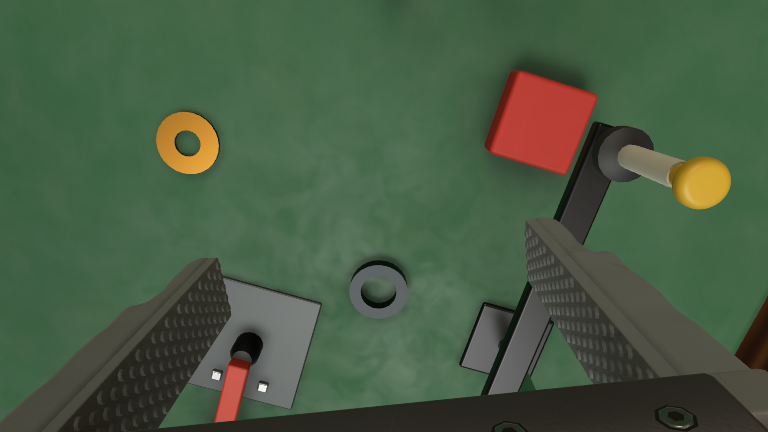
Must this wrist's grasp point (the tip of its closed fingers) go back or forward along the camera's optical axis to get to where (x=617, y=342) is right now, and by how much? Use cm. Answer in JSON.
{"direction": "back", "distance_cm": 7.9}

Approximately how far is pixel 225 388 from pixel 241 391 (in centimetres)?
1.4

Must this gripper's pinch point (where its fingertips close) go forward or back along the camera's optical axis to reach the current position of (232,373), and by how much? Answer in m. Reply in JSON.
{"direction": "forward", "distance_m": 0.254}

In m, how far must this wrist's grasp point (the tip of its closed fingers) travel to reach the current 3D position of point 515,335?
0.158

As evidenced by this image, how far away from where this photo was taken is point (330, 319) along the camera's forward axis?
1.542 ft

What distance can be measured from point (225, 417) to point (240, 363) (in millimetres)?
54

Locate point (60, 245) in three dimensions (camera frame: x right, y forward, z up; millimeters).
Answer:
(-290, 452, -26)

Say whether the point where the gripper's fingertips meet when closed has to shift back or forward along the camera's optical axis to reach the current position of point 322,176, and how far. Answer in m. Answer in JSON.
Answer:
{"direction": "forward", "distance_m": 0.247}

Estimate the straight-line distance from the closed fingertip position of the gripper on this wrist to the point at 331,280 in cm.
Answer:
28.0

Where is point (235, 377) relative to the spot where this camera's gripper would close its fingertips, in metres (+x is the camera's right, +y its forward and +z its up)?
(-0.126, 0.255, -0.122)

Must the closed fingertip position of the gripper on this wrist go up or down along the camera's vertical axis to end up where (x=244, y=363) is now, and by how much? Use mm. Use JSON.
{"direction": "down", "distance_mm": 111}

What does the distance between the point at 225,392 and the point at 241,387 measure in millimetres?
15

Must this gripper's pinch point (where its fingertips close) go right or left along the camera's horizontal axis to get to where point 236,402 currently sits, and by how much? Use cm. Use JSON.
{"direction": "left", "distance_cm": 12.7}

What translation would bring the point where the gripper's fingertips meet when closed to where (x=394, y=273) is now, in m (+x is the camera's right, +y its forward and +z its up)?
(0.013, 0.259, -0.031)

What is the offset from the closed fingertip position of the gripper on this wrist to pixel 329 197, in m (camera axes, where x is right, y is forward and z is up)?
(-0.043, 0.252, 0.035)

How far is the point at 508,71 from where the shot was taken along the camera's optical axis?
406 millimetres

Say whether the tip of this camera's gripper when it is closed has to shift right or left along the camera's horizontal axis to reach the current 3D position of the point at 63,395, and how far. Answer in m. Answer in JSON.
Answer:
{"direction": "left", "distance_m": 0.063}

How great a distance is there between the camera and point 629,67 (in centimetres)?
40.4

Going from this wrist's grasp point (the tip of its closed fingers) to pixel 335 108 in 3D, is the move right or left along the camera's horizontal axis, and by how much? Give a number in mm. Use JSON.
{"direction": "left", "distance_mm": 36}

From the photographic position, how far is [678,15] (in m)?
0.393
